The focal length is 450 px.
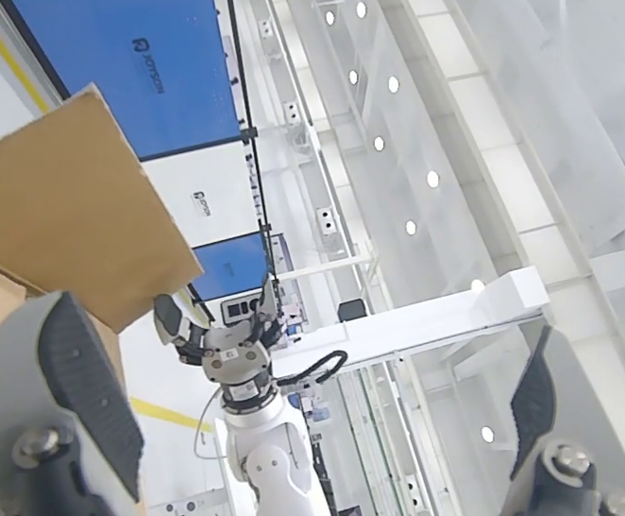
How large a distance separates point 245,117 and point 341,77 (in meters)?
5.181

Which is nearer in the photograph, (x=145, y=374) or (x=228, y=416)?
(x=228, y=416)

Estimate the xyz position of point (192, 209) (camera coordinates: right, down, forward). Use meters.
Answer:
(-1.006, -0.406, 3.839)

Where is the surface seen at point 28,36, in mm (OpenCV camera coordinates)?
(-1378, -1074, 2228)

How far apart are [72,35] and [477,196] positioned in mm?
4652

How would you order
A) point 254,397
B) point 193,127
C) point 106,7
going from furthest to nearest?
point 193,127, point 106,7, point 254,397

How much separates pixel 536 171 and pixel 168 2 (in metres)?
4.283

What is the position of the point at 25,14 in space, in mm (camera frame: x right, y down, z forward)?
(-1339, -1131, 2138)

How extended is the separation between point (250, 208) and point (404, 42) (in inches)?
149.52

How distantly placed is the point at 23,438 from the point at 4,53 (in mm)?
2800

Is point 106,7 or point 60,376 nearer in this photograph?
point 60,376

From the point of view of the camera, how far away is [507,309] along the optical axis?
4.647 m

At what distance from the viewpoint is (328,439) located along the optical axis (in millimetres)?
6953

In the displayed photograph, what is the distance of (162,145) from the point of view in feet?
10.170

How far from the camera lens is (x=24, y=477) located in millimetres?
69

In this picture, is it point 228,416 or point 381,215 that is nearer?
point 228,416

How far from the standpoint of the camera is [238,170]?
140.18 inches

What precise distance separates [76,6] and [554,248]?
466.7 cm

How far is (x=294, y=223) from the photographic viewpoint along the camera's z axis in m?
7.227

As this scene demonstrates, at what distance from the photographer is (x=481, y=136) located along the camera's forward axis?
5270 mm

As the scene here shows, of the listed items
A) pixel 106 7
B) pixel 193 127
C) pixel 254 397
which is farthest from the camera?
pixel 193 127

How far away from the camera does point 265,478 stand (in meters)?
0.502

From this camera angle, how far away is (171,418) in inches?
129.81
